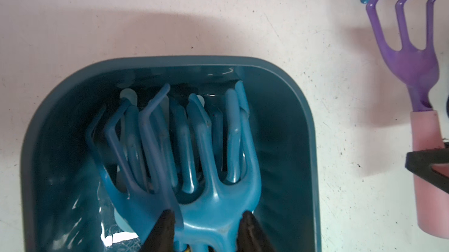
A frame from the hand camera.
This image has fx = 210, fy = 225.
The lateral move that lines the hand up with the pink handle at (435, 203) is 20.6 cm to the right.
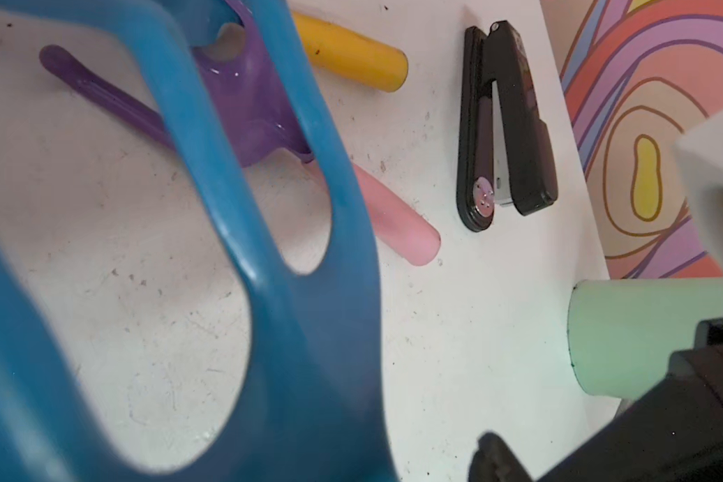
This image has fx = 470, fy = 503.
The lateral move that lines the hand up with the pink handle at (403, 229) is 2.2 cm to the right.
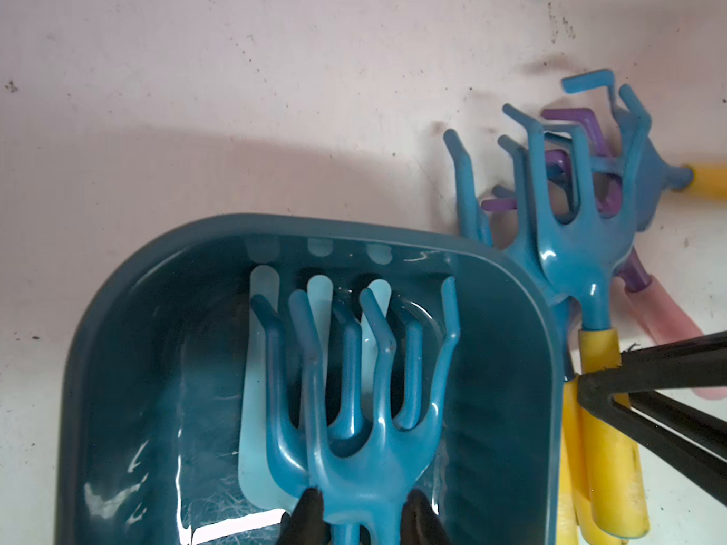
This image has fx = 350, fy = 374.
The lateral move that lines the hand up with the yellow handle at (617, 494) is 12.7 cm to the right.
